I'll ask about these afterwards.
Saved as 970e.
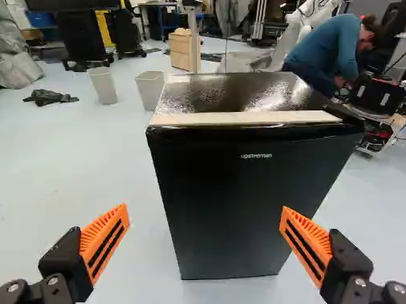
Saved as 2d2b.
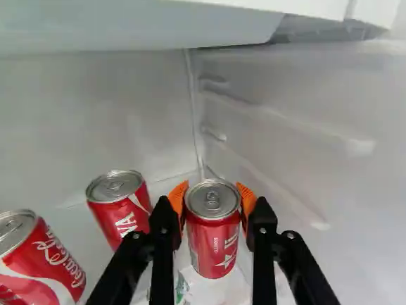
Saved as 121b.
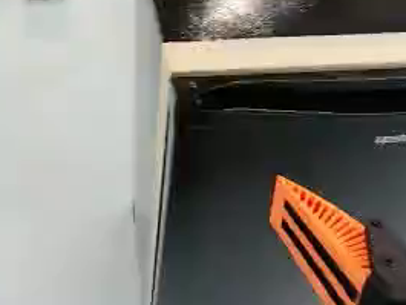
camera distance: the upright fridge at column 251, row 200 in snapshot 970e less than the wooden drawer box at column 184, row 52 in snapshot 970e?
yep
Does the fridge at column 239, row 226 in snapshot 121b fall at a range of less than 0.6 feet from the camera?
nope
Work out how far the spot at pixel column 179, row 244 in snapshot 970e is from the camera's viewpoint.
about 2.1 feet
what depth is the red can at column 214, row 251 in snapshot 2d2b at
about 0.5 feet
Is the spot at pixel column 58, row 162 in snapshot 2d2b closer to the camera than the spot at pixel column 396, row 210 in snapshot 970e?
yep
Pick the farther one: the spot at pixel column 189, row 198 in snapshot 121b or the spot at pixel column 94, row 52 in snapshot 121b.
the spot at pixel column 94, row 52 in snapshot 121b
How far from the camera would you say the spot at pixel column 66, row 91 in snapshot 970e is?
about 9.7 feet
